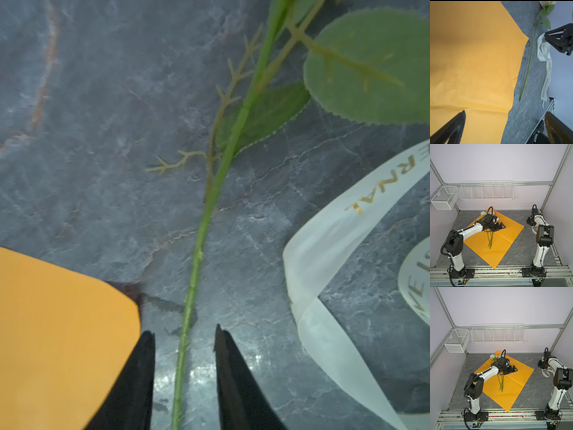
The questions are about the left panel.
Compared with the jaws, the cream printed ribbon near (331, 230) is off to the right.
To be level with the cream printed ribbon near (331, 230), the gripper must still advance 4.0cm.
